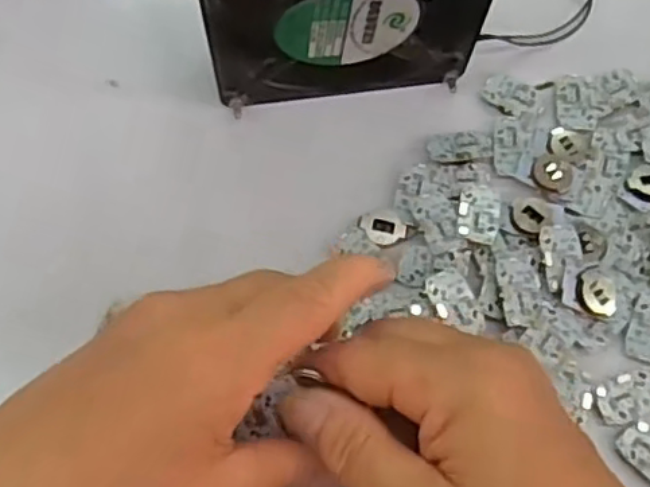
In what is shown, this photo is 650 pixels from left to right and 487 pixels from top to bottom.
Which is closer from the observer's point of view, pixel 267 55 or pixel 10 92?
pixel 267 55

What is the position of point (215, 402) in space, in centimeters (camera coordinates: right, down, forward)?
(-3.1, 4.5, 22.0)

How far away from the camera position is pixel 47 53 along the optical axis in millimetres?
379

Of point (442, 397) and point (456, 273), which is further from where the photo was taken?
point (456, 273)

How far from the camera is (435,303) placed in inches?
13.15

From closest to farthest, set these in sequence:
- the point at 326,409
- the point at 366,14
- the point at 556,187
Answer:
the point at 326,409
the point at 366,14
the point at 556,187

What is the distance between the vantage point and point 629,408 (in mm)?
331

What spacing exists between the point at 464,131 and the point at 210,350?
0.200 meters

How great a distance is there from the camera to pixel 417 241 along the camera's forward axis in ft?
1.141

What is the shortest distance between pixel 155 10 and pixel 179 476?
25.5 centimetres

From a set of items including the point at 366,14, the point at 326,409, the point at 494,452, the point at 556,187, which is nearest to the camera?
the point at 494,452

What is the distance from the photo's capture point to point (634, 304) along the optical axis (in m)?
0.343

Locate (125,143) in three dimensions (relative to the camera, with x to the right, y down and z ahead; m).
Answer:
(-0.099, -0.050, 0.378)

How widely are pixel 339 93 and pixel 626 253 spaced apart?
5.88 inches

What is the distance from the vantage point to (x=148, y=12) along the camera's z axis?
0.387 metres

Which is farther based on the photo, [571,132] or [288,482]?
[571,132]

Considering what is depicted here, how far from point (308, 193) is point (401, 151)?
0.049m

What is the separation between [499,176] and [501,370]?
154 millimetres

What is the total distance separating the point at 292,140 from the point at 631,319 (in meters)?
0.174

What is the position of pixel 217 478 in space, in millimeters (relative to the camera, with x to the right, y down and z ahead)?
(-32, 69, 229)

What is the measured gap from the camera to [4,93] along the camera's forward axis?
1.227 feet

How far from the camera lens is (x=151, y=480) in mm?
215

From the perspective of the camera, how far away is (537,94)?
0.375 meters
